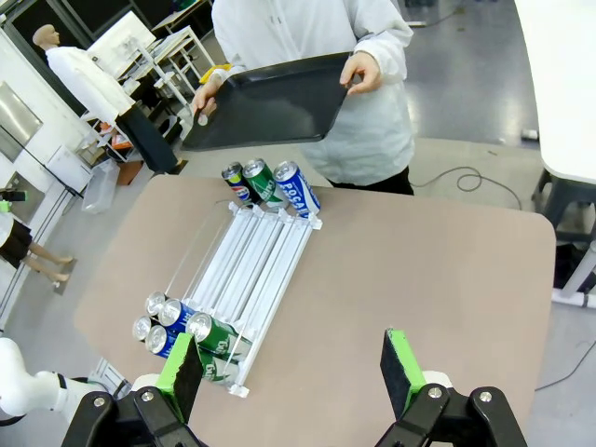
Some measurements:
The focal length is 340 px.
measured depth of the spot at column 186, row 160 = 2.73 m
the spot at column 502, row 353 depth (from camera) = 0.42 m
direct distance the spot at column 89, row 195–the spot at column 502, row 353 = 3.52 m
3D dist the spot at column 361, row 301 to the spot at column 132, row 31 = 2.99 m
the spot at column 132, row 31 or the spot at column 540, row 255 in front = the spot at column 540, row 255
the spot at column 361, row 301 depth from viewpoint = 0.60 m
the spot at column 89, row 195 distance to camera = 2.98 m
